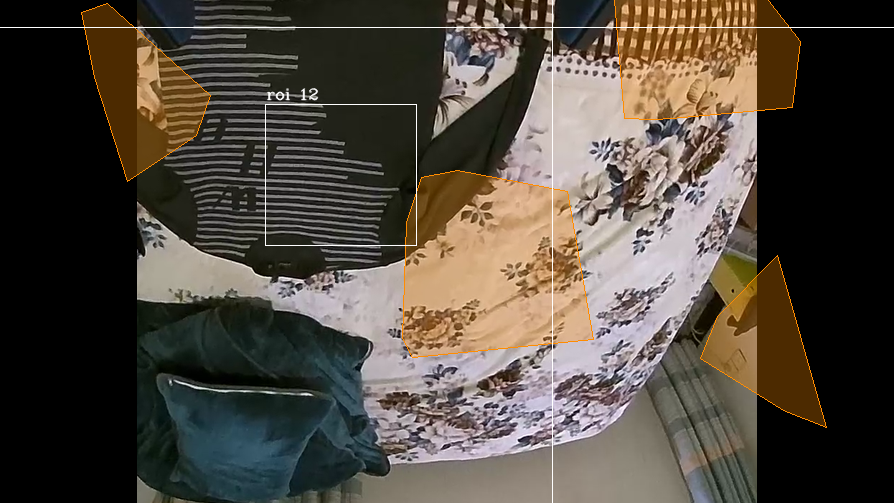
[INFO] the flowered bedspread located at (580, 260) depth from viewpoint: 973 millimeters
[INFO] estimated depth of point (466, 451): 1566 millimeters
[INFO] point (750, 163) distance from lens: 906 millimeters
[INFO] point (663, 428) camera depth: 1936 millimeters
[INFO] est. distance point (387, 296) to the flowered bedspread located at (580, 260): 447 millimeters
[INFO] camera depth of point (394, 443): 1441 millimeters
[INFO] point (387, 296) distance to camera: 983 millimeters
